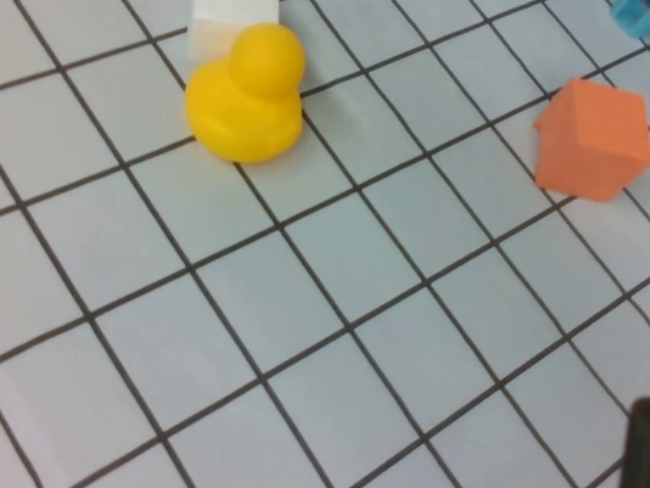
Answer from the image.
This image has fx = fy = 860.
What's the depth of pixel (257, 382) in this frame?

about 306 mm

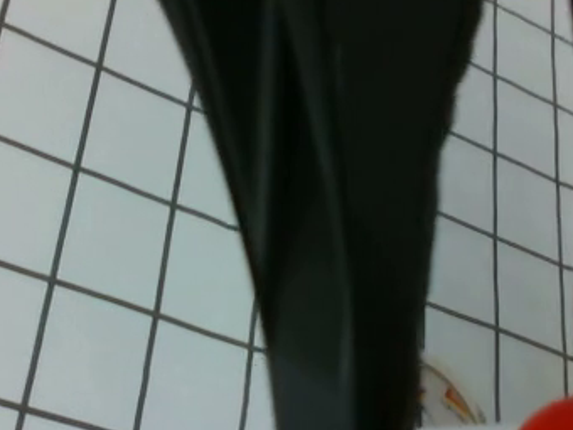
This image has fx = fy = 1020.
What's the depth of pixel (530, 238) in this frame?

about 504 mm

